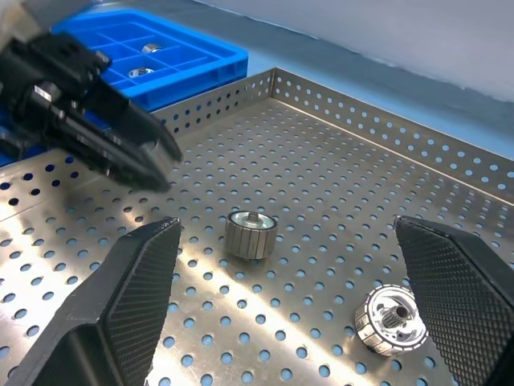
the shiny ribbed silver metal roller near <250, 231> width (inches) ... 1.4
